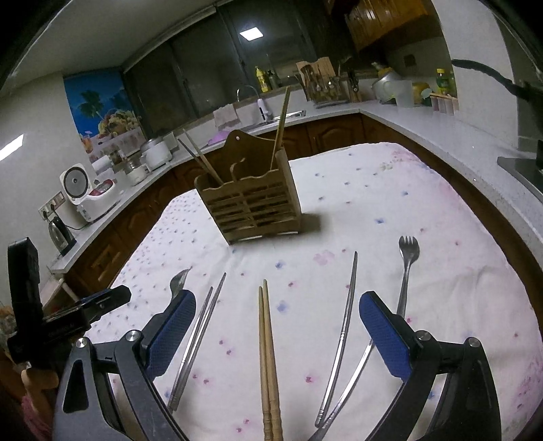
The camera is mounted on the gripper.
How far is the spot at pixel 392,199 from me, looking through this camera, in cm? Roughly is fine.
33 cm
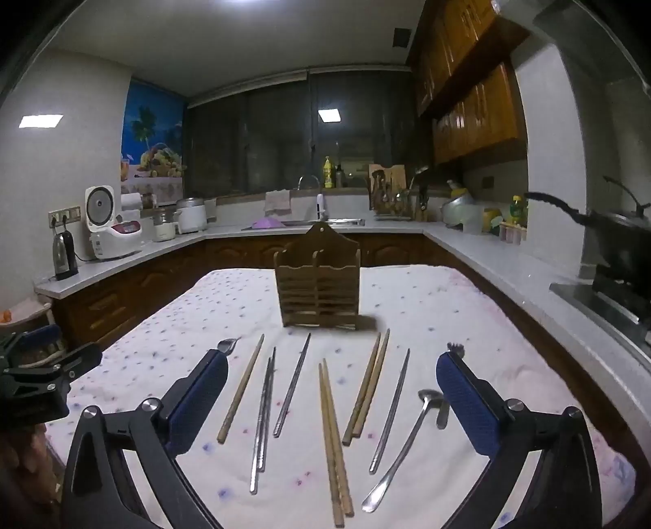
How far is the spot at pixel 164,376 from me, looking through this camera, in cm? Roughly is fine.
30 cm
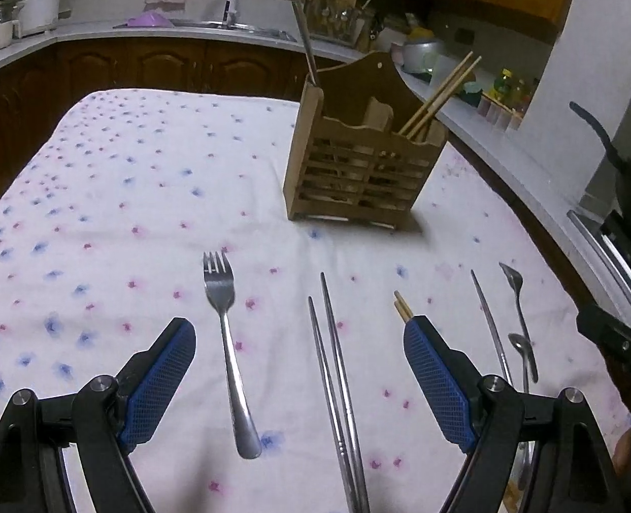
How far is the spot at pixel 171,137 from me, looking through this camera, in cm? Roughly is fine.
38 cm
